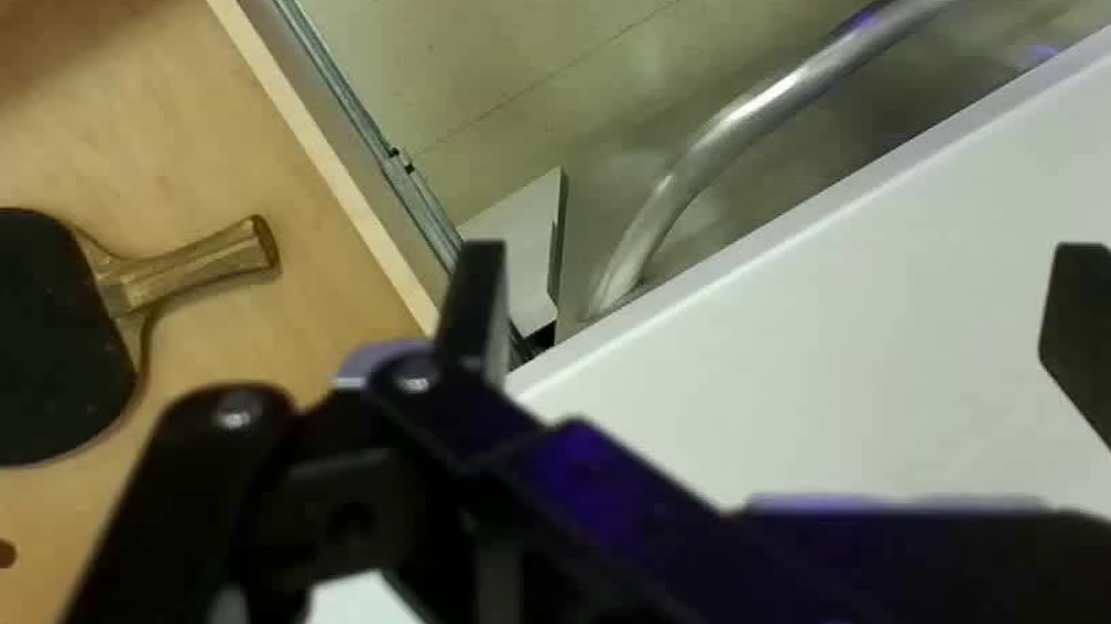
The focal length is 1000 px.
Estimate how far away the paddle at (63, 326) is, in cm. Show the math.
Real span ≈ 14.2 cm
Opposite edges: (60, 457), (66, 222)
Span in the image = √((66 - 60)² + (457 - 222)²) = 235 px
Distance from the camera = focal length · real span / span in the image = 1000 · 14.2 / 235 = 60.4 cm
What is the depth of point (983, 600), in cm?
8.4
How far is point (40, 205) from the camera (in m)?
0.574
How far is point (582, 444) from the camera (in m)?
0.095
